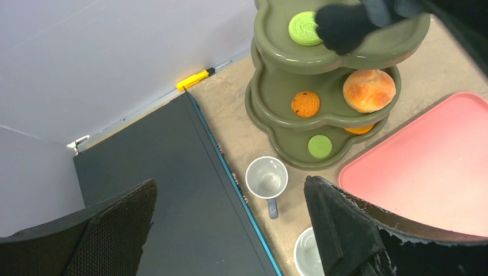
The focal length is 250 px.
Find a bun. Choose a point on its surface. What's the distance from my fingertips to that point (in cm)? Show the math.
Where the fingertips would meet: pixel (234, 182), depth ≈ 14.8 cm
Bun: pixel (369, 91), depth ≈ 32.5 cm
Ahead = object depth - fingertip depth = 32.5 - 14.8 = 17.7 cm
Right of the fingertips ≈ 16.8 cm
Down from the fingertips ≈ -9.0 cm
Straight-line distance = sqrt(ahead^2 + right^2 + down^2) = sqrt(17.7^2 + 16.8^2 + (-9.0)^2) = 26.0 cm
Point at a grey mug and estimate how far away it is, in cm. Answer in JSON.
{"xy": [267, 179], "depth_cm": 40.6}
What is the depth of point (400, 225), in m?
0.073
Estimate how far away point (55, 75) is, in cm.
44.7
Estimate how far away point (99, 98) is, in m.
0.531
